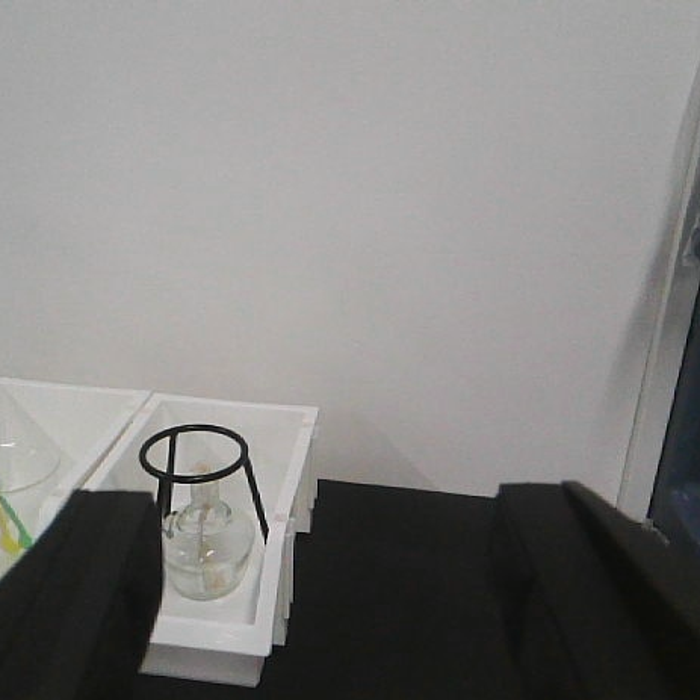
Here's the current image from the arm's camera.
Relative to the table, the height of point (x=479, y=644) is 0 mm.
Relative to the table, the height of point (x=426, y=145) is 339 mm.
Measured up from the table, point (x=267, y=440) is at 80 mm.
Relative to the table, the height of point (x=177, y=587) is 27 mm.
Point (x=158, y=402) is 110 mm above the table.
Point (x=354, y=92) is 379 mm above the table.
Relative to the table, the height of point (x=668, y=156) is 339 mm.
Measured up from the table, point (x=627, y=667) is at 364 mm.
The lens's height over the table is 423 mm.
